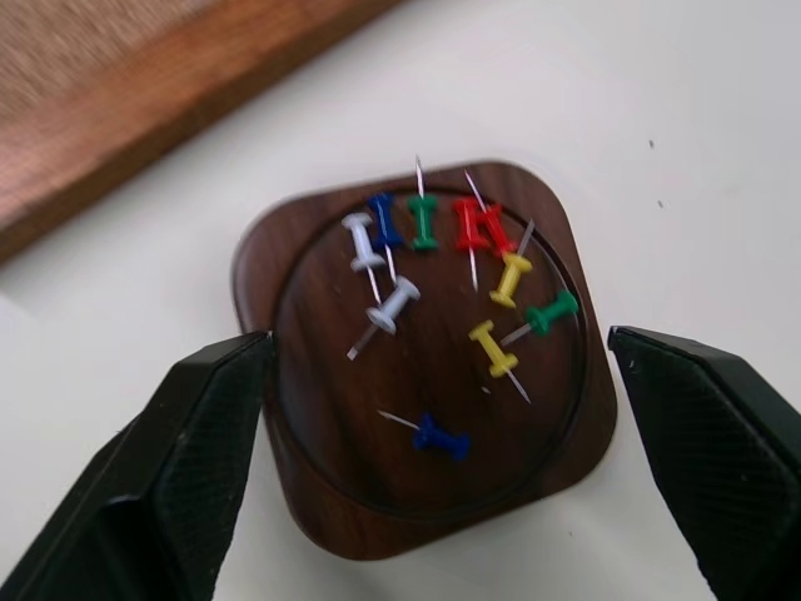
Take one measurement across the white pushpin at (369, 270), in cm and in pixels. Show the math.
True span ≈ 2.4 cm
Opposite edges: (352, 215), (380, 302)
Span in pixels = √((380 − 352)² + (302 − 215)²) = 91 px
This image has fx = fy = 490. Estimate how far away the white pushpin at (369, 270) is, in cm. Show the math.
Distance = focal length × true span / span in pixels = 490 × 2.4 / 91 = 12.9 cm
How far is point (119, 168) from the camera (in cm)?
12.3
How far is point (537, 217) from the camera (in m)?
0.142
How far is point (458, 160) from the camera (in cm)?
14.9
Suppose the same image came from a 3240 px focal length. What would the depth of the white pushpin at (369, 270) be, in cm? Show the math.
Distance = focal length × true span / span in pixels = 3240 × 2.4 / 91 = 85.5 cm
